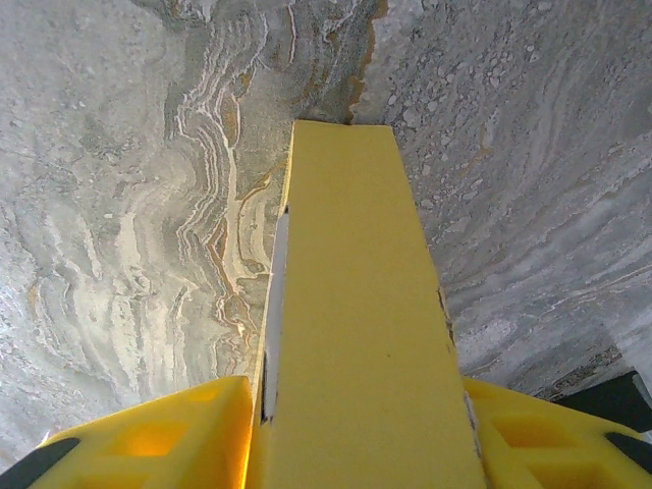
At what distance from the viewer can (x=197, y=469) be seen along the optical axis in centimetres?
6.0

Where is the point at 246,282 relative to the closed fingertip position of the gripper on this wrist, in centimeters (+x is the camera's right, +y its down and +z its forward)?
(-3.8, -1.9, 8.0)

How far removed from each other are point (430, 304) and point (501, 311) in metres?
0.165

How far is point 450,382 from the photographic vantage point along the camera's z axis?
64mm

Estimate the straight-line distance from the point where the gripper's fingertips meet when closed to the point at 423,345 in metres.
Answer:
0.033

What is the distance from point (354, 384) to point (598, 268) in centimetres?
19.5

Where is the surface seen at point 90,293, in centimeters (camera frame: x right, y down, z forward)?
(-10.0, 2.0, 16.5)

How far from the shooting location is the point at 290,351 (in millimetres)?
65

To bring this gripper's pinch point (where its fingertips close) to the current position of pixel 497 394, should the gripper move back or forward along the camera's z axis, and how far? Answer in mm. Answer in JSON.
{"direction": "back", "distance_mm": 17}

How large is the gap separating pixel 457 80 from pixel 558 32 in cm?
3.0

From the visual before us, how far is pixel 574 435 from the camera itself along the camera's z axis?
62 mm

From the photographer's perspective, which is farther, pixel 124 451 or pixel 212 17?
pixel 212 17

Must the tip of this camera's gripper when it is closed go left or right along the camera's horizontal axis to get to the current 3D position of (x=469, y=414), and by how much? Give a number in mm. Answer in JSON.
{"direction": "right", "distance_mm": 20}

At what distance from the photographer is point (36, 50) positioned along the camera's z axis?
3.90 inches

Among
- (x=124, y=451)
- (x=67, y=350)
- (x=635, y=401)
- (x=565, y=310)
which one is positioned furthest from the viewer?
(x=635, y=401)

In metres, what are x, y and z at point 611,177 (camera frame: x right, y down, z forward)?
(0.113, -0.027, 0.158)

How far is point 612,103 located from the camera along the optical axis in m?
0.134

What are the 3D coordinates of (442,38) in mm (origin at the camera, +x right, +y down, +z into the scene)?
(31, -58, 111)

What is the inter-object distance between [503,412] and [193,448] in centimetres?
5.3

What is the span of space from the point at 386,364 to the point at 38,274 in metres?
0.151

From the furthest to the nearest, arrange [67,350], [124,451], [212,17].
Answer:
1. [67,350]
2. [212,17]
3. [124,451]

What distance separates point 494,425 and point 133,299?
6.02 inches

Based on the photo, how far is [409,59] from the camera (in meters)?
0.114

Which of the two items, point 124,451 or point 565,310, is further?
point 565,310

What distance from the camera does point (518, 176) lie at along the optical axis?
0.496ft

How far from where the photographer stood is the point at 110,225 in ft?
0.463
